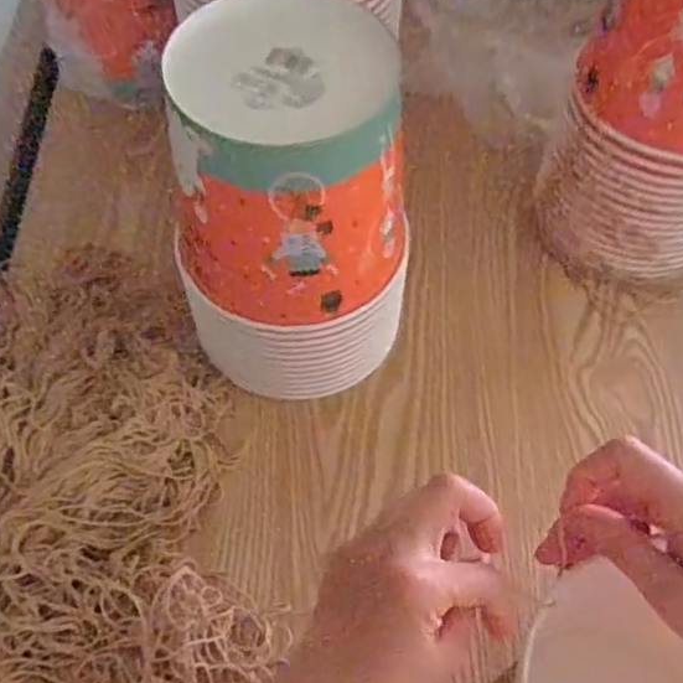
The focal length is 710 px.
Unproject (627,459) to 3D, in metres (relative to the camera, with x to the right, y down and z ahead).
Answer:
(0.124, 0.052, 0.308)

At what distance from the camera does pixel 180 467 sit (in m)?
0.486

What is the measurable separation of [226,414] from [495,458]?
7.95 inches

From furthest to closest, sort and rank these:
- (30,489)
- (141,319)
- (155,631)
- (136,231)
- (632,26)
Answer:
(136,231), (141,319), (632,26), (30,489), (155,631)

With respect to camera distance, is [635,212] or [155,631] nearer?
[155,631]

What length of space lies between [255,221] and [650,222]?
1.049 ft

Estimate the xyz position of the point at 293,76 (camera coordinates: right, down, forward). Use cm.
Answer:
(-2.8, -14.2, 42.8)

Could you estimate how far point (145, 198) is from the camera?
64.9 centimetres

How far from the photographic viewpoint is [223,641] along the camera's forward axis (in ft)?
1.397

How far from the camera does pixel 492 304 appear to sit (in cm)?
60.5

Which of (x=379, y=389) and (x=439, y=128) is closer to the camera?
(x=379, y=389)

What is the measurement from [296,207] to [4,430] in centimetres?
23.5

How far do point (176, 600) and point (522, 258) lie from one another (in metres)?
0.403

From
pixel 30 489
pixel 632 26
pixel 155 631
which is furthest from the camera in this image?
pixel 632 26

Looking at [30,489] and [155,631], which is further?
[30,489]

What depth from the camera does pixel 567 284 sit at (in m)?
0.613

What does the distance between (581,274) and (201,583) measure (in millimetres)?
398

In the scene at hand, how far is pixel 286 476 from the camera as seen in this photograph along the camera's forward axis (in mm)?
508

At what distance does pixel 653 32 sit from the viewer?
0.491 metres

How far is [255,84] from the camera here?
420 millimetres

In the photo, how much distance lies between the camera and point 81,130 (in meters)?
0.700

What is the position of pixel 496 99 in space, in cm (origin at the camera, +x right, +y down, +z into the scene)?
(13.8, -20.9, 69.0)

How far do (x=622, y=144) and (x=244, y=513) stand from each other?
372mm
